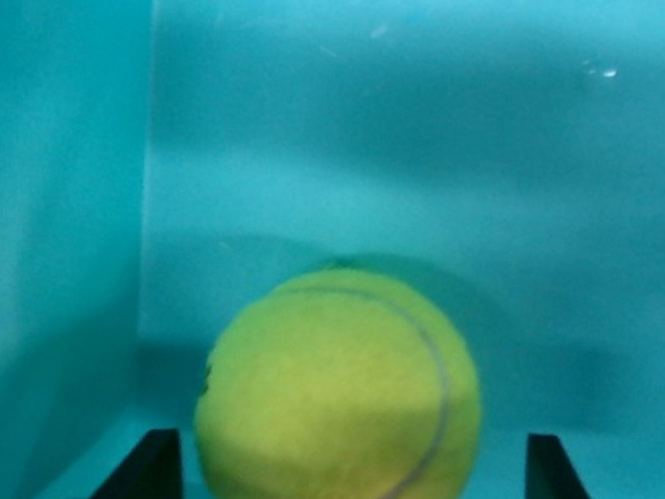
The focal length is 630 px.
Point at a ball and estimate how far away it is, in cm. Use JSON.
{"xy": [339, 409], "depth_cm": 14.0}
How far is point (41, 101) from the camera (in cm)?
12.0
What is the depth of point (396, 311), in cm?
15.4
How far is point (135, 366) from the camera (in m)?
0.19
